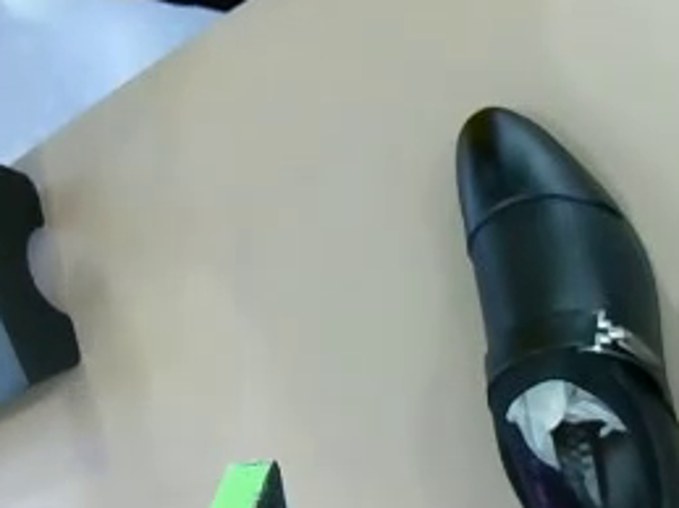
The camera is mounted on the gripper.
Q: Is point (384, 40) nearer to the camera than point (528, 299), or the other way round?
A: Point (528, 299).
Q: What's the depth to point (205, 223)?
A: Around 66.1 cm.
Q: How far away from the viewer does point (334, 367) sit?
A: Around 59.6 cm.
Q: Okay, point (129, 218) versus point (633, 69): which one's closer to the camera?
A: Point (633, 69).
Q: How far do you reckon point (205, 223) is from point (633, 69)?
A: Around 31.0 cm.
